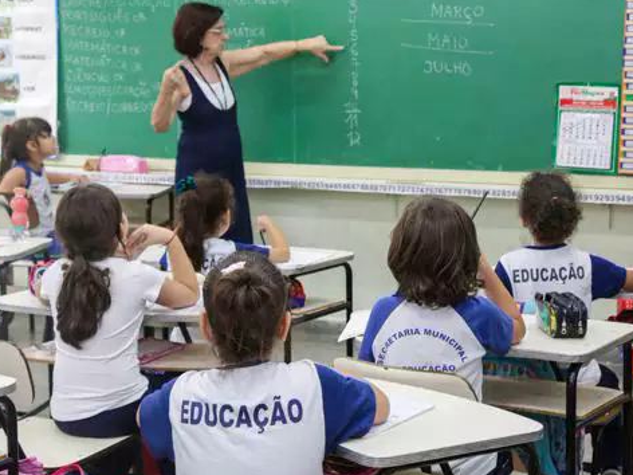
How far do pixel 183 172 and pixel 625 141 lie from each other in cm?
216

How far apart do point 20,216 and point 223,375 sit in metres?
3.16

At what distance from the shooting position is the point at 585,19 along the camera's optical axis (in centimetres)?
540

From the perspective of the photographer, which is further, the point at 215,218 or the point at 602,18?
the point at 602,18

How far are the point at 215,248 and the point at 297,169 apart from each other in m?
2.06

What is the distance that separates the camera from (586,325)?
3.18 metres

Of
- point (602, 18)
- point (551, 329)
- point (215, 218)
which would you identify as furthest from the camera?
point (602, 18)

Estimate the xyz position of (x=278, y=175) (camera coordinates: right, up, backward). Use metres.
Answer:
(-0.21, 0.34, -6.18)

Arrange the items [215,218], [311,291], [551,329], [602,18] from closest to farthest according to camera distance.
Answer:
[551,329] → [215,218] → [602,18] → [311,291]

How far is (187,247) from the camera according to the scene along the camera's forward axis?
4.15 metres

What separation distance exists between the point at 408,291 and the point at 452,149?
295 cm

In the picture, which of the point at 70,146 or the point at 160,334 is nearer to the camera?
the point at 160,334

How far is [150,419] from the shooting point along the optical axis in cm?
239

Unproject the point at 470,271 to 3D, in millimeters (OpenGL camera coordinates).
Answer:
(395, -88, -2920)

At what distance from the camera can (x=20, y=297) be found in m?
3.98

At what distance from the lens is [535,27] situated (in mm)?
5513

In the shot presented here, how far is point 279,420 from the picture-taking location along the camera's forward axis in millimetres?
2272

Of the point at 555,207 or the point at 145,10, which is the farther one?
the point at 145,10

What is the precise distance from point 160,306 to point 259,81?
2.76m

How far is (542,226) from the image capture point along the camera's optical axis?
360cm

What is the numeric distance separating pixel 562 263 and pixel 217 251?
127cm

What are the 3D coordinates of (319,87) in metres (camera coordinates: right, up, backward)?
(0.02, 0.80, -6.04)

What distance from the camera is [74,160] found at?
6762mm
